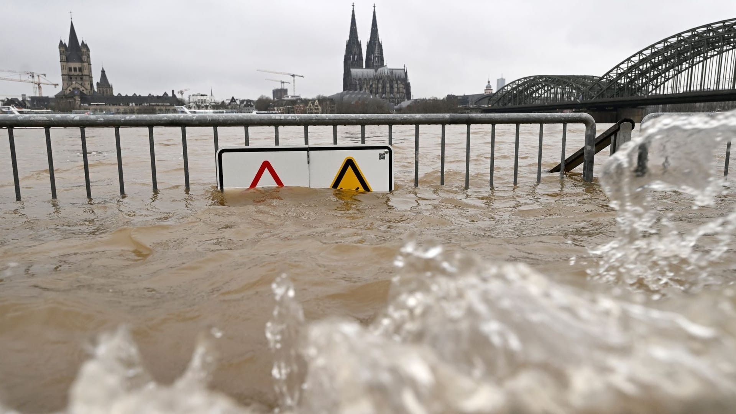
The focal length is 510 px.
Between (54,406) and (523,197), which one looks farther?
(523,197)

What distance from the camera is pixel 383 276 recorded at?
9.01 ft

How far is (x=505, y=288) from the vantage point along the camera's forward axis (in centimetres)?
122

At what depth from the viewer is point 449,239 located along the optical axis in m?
3.68

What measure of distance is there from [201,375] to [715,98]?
54.2 metres

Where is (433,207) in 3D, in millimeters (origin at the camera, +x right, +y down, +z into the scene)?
(655, 2, 5082)

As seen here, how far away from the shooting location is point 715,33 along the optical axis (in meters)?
61.5

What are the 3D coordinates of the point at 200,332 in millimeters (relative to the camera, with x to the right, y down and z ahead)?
(-685, 515, 2086)

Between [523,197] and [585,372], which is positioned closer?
[585,372]

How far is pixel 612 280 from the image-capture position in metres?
2.51

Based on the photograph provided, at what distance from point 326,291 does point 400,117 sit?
340 centimetres

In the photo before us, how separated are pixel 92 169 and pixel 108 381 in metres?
9.73

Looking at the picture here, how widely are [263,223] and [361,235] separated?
0.89 m

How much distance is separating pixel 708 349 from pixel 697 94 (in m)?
53.5

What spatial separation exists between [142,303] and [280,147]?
3.36 metres

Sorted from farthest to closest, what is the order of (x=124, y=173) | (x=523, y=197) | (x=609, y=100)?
(x=609, y=100) → (x=124, y=173) → (x=523, y=197)

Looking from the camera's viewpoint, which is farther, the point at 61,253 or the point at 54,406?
the point at 61,253

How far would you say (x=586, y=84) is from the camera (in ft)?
254

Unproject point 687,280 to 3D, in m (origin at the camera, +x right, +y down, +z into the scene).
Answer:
(1.55, 0.35, 2.47)

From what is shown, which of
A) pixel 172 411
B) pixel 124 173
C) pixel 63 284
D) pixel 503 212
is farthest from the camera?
pixel 124 173

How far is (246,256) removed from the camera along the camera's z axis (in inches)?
126

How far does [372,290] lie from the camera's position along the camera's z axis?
8.30ft

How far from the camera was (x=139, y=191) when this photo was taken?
635 cm
